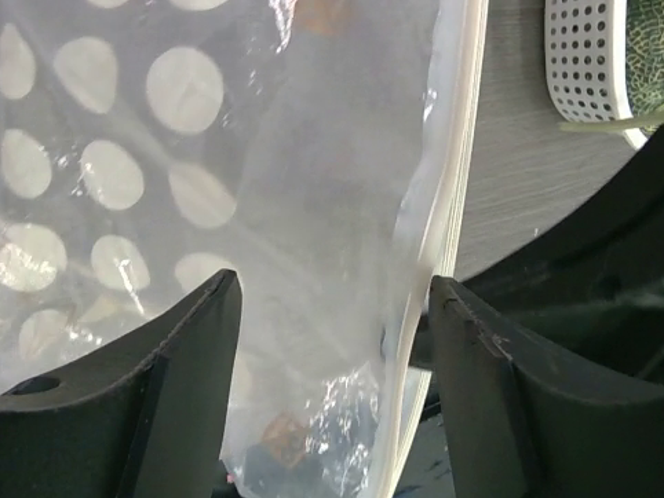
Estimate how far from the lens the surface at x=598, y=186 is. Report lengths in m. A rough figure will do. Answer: ~0.50 m
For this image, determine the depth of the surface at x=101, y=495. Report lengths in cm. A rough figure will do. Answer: ~7 cm
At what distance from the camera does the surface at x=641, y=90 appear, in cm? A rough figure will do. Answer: ~36 cm
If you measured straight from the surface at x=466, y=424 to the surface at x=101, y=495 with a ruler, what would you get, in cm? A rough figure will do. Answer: ~7 cm
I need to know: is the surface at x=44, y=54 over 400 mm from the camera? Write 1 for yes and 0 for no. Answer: 0
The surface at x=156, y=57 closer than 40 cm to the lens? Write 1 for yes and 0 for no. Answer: 1
